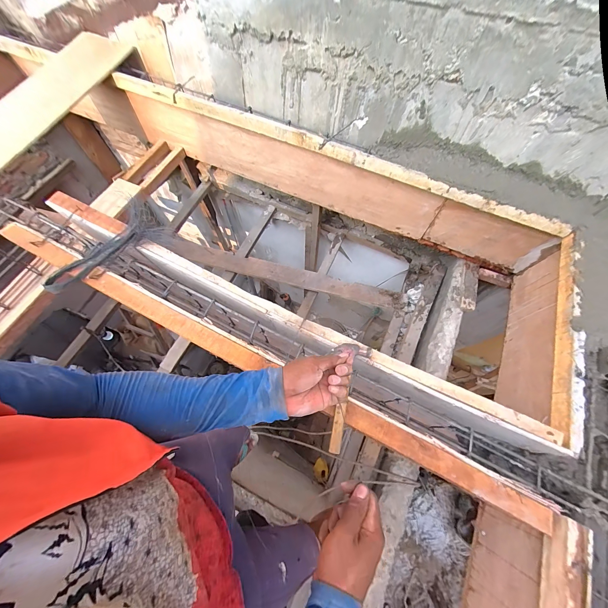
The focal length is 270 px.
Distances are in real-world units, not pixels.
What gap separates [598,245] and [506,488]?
2.953 ft

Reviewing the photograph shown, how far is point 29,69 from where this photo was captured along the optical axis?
4.333ft

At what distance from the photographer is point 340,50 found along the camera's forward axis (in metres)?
0.980

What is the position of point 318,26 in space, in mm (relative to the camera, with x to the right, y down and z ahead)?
(50, -964, 920)

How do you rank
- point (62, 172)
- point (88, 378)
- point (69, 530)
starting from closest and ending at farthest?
point (69, 530), point (88, 378), point (62, 172)

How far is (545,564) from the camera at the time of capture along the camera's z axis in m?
0.607

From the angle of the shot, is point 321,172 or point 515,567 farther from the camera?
point 321,172

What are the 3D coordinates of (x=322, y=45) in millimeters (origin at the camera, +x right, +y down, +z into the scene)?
(67, -962, 988)

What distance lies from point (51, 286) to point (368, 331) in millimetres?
2583

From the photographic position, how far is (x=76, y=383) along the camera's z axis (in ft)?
1.009

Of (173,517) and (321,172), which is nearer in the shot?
(173,517)

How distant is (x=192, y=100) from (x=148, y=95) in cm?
27.4

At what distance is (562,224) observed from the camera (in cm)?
95.5

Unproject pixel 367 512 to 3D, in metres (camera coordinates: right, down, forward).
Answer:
(0.084, 0.276, 0.350)

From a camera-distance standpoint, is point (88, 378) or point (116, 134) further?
point (116, 134)

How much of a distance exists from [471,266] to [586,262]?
17.33 inches

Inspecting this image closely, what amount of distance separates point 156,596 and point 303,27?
4.788 ft

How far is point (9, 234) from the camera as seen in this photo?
2.901 ft

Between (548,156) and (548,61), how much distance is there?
310 mm

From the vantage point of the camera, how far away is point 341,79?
105.9cm

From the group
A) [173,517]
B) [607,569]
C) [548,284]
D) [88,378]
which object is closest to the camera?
[173,517]

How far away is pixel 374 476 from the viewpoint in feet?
3.507

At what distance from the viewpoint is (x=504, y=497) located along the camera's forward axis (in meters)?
0.624
